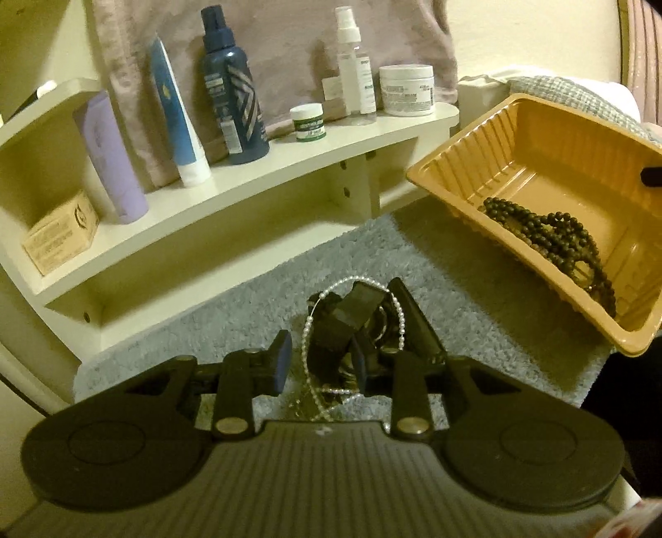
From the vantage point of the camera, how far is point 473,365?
0.08 metres

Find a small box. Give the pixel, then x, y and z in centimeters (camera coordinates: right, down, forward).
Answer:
(60, 234), at (-21.6, -2.3, 18.6)

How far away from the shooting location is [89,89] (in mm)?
151

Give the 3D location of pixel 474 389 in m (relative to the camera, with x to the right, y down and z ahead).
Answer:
(0.040, 0.033, 0.069)

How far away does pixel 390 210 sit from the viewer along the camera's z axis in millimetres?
353

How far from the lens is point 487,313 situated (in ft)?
0.68

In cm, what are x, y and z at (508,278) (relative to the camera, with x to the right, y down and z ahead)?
(15.8, 1.3, 23.0)

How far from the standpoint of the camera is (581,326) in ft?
0.57

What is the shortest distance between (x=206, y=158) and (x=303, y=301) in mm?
161

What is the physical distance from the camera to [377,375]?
93 mm

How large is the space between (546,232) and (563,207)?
60 millimetres

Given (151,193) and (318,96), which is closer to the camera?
(151,193)

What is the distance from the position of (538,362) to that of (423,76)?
29.4 cm

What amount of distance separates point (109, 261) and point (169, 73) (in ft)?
0.50

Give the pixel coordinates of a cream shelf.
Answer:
(265, 174)

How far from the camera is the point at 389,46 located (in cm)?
30.2

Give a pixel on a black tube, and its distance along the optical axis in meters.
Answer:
(418, 323), 0.197 meters

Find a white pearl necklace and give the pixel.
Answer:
(305, 338)

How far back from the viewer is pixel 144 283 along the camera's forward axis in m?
0.32

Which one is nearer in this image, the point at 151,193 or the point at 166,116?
the point at 166,116

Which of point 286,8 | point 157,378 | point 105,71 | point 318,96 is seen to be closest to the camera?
point 157,378

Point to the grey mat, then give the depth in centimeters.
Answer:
[232,306], 26.2 centimeters
